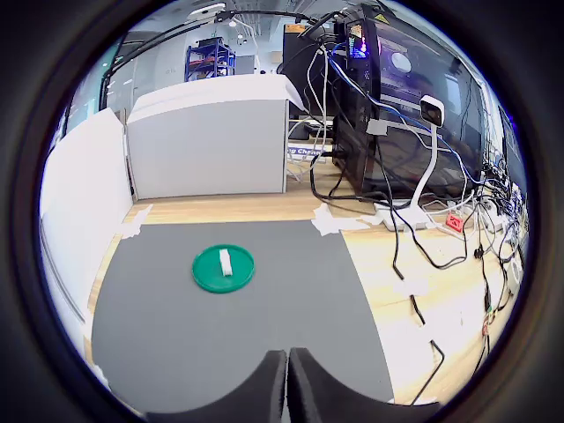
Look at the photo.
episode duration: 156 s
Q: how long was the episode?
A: The episode was 156 s long.
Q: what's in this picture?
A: A fisheye view of a workbench with a small white object on a round green plate, a grey mat, white panels and lots of cables on the right.
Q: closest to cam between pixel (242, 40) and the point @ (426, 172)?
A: point @ (426, 172)
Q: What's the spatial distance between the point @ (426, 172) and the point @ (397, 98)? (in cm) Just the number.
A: 15.6
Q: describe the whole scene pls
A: It's a wide round-lens view of a light wood work surface with a dark grey mat, and a green disc on the mat holds a small white item. White panels stand at the back and left, while the right side has a large dark screen-like panel and a tangle of cables. Dark gripper fingers poke in at the bottom.
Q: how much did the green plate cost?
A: Can't tell the price from a photo.
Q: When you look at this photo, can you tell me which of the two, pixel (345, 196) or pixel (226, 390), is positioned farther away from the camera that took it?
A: pixel (345, 196)
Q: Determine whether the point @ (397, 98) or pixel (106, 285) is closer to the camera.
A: pixel (106, 285)
